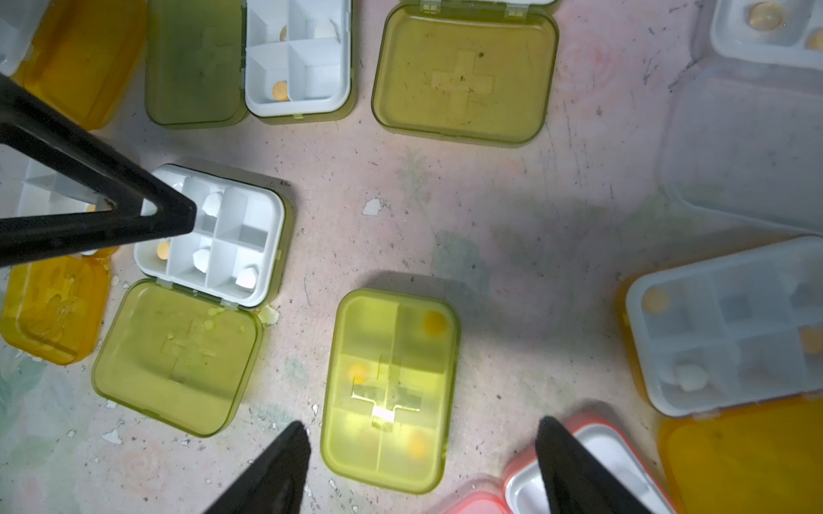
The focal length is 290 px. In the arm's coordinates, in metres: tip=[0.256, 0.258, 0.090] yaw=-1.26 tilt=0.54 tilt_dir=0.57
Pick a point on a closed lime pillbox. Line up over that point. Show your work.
Closed lime pillbox: at (391, 392)
Spot straight below the gripper: (432, 374)
Gap right in the image ≈ -0.022 m
Gap up in the image ≈ -0.010 m
Image right, in the arm's axes = (cos(yaw), sin(yaw)) = (cos(-1.26), sin(-1.26)) = (0.306, -0.952)
Image up, in the arm's axes = (-sin(yaw), cos(yaw)) = (0.952, 0.306)
Move = gap right × image right + gap up × image up = -0.022 × (0.306, -0.952) + (-0.010) × (0.952, 0.306) = (-0.016, 0.018) m
Target = tip + move = (0.256, 0.258) + (-0.016, 0.018) = (0.240, 0.276) m
Length of the move = √((-0.016)² + 0.018²) = 0.024 m
Lined up before the move (within 0.02 m)? 0.024 ≥ 0.02, so no
